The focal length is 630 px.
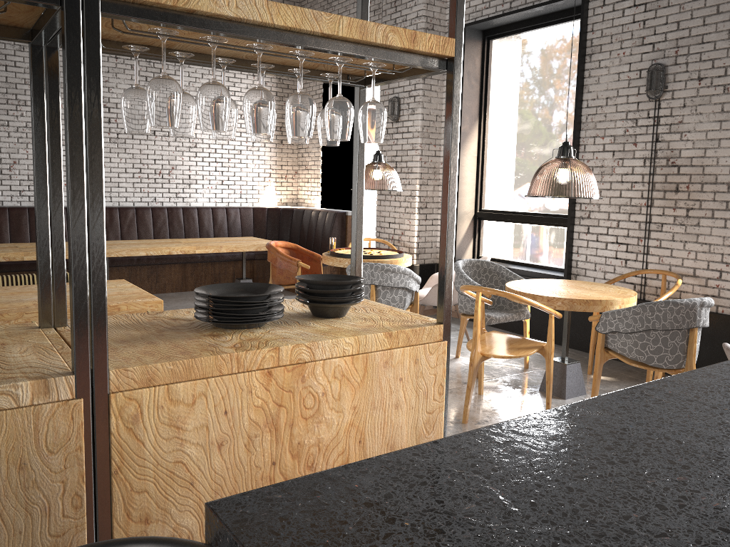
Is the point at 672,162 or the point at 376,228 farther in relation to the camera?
the point at 376,228

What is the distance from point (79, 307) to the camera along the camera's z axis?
1565 mm

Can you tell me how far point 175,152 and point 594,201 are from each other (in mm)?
6148

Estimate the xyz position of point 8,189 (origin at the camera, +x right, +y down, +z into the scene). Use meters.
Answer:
(-4.63, -0.93, 8.22)

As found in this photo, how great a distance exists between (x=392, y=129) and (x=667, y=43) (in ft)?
11.0

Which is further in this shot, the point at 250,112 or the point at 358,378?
the point at 358,378

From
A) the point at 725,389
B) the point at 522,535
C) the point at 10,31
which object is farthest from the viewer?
the point at 10,31

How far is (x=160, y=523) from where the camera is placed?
1.74 meters

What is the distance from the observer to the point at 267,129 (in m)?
1.95

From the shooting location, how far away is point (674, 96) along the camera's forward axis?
5220 millimetres

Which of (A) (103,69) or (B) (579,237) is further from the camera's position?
(A) (103,69)

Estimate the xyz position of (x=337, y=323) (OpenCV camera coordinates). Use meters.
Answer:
(-0.10, 0.22, 2.24)

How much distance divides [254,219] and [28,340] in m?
7.83

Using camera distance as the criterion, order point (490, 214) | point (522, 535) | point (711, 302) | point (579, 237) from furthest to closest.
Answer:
point (490, 214) > point (579, 237) > point (711, 302) > point (522, 535)

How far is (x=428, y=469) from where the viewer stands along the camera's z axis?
1.02 m

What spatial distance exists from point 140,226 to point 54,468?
757 cm

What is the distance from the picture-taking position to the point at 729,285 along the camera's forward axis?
194 inches

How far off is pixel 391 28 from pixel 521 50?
5.40 m

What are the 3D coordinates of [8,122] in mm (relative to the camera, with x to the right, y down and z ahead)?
(-4591, -1783, 8133)

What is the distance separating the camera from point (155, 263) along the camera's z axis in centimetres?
839

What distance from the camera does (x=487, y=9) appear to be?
22.6 feet

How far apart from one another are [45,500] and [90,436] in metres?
0.18

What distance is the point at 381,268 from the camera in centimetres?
506
